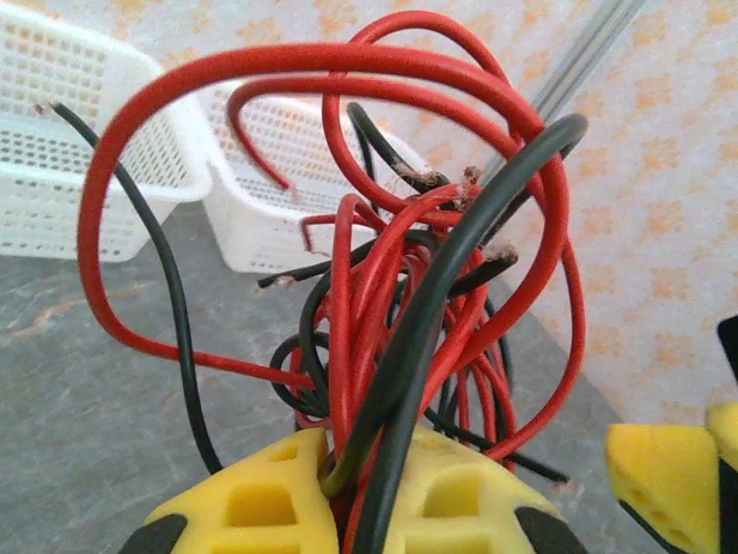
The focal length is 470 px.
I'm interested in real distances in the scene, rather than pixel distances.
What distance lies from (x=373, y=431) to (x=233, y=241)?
0.387 metres

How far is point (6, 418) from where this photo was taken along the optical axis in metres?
0.267

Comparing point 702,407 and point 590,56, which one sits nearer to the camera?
point 702,407

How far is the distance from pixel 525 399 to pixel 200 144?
44.8 cm

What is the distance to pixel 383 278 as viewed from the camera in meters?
0.088

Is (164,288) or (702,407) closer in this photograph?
(164,288)

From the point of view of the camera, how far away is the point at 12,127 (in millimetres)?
444

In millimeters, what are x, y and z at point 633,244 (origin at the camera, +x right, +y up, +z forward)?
(391, 48, 701)

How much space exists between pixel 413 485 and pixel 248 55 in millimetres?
66

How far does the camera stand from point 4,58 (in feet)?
1.392

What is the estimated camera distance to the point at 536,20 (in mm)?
691

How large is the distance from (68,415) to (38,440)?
0.021m

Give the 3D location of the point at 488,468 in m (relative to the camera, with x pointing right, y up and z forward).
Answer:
(0.019, -0.030, 0.074)

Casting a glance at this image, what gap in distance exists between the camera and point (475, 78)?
0.223 ft

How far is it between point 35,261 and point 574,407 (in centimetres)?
60.1

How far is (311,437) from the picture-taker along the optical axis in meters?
0.086

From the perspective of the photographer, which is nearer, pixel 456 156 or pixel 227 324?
pixel 227 324

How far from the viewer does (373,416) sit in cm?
6.5

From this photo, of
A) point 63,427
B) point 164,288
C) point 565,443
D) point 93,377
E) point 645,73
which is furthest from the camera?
point 645,73

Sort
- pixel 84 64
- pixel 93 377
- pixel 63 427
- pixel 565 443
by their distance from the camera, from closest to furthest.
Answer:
1. pixel 63 427
2. pixel 93 377
3. pixel 84 64
4. pixel 565 443

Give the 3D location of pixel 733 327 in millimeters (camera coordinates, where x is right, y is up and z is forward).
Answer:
(189, -26, 246)

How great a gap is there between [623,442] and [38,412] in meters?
0.321

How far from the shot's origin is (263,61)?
0.066 metres
